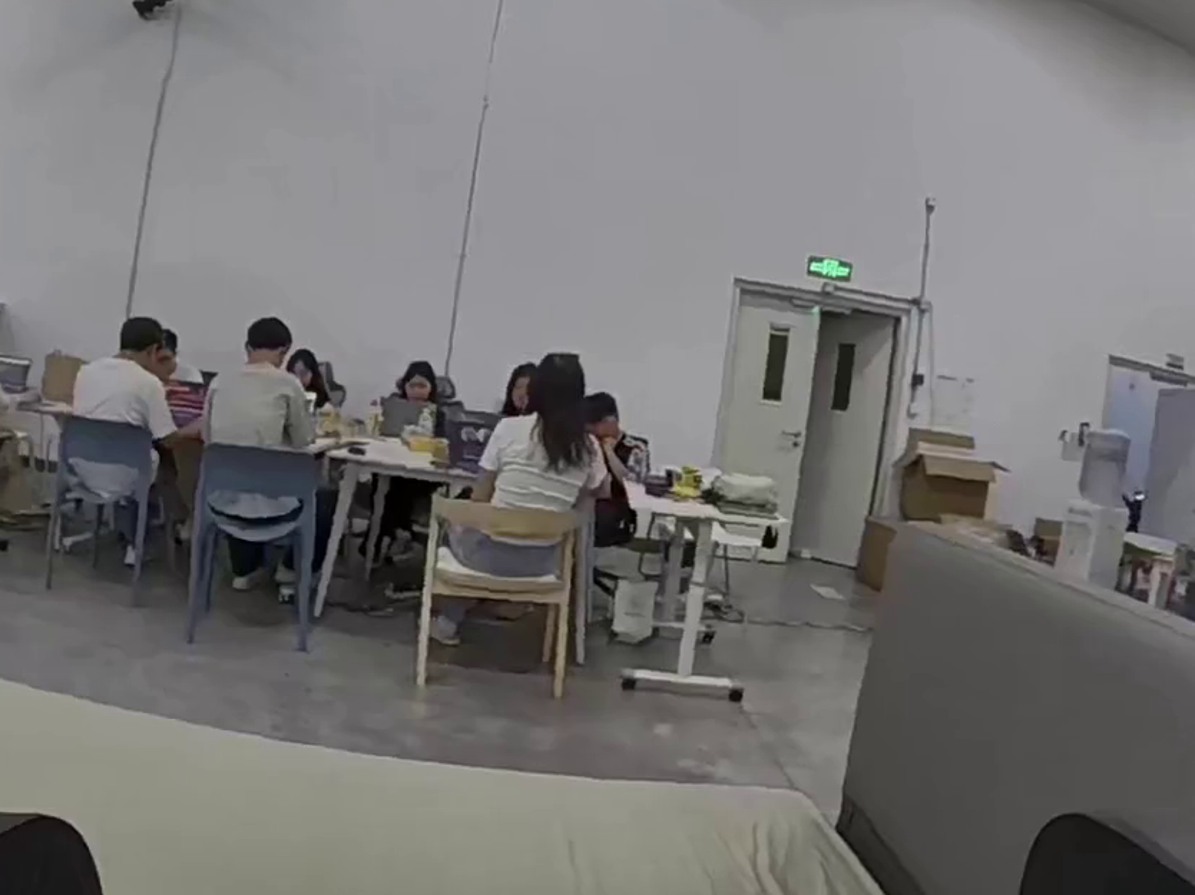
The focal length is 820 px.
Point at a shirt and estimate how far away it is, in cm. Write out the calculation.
Location: (525, 483)
Edge pixels: (484, 447), (592, 490)
Size in pixels = sqrt((592 - 484)^2 + (490 - 447)^2) = 116 px
True size: about 41.9 cm
Distance from the camera = focal length * true size / size in pixels = 820 * 41.9 / 116 = 296.2 cm
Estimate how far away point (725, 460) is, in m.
6.277
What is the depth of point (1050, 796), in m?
0.718
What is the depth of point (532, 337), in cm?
600.9
